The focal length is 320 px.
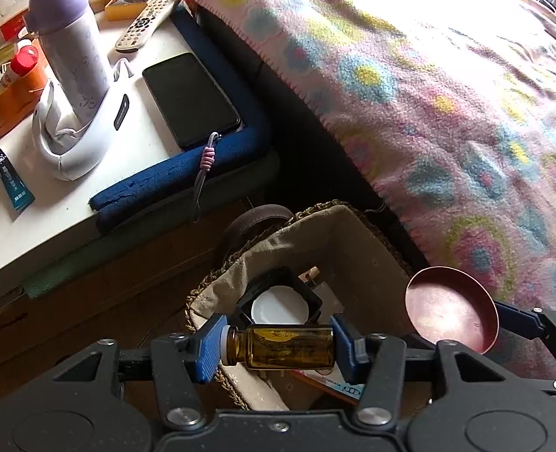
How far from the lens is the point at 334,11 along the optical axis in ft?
1.11

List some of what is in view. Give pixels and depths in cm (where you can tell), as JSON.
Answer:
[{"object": "cloth-lined woven basket", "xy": [338, 232], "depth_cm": 31.0}, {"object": "small amber glass bottle", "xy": [284, 348]}, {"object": "phone", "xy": [191, 98], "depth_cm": 35.4}, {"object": "purple flask", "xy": [70, 46], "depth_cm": 22.9}, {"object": "blanket-covered bed", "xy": [451, 94], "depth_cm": 27.9}, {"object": "white table", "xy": [61, 206], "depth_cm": 29.6}]

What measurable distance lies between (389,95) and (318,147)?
9.4cm

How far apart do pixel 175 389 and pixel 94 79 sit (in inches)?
13.41

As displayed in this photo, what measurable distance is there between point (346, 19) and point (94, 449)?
1.416 ft

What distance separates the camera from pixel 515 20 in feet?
1.56

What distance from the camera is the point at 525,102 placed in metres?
0.30

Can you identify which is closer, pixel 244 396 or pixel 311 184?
pixel 244 396

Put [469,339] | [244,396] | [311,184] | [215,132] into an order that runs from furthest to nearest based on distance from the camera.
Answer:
[311,184]
[215,132]
[244,396]
[469,339]

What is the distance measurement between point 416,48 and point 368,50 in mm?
59

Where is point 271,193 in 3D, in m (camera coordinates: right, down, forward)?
(-0.009, -0.043, 0.419)

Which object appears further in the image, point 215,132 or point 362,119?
point 215,132

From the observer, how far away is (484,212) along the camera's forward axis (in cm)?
24.4

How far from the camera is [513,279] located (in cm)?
22.6

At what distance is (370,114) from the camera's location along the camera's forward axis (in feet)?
0.93

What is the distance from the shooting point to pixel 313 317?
0.31 metres

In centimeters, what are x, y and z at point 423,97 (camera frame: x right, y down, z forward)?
(14.3, -13.0, 28.0)

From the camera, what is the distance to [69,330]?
489 millimetres
